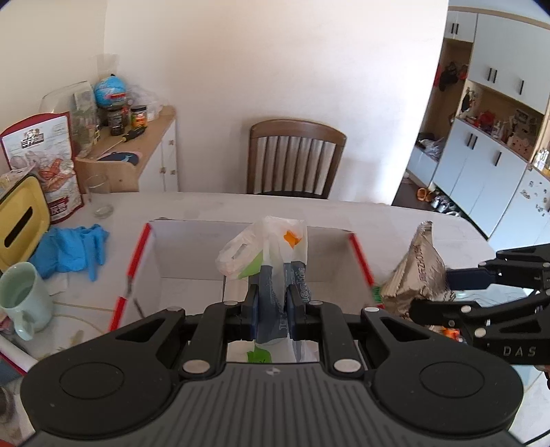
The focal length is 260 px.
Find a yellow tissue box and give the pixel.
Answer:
[21, 220]

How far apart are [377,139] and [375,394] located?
142.0 centimetres

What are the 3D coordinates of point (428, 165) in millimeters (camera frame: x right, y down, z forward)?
(1786, -724, 2489)

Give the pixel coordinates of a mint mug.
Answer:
(21, 299)

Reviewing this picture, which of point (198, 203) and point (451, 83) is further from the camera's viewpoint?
point (451, 83)

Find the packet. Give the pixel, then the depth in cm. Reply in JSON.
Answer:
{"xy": [416, 272], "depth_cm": 16.7}

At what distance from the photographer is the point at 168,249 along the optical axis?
33.9 cm

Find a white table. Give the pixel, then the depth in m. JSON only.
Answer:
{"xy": [241, 203], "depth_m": 0.557}

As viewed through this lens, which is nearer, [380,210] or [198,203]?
[198,203]

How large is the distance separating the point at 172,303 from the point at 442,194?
2.910 metres

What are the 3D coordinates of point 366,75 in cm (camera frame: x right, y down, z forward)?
(45.2, -73.4, 101.2)

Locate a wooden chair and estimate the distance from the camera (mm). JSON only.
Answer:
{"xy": [296, 158], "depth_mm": 1188}

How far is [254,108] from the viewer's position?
3.484ft

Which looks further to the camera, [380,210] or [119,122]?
[119,122]

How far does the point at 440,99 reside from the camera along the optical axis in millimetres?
2397

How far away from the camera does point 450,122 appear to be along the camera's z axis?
2.061 meters

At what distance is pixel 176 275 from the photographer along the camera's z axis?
1.215 ft

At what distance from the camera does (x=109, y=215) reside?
1.525ft

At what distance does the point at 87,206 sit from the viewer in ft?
1.559

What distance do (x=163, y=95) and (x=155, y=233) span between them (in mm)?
908

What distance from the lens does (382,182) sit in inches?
56.64

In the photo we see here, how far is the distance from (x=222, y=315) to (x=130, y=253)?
387mm

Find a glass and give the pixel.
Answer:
(98, 193)
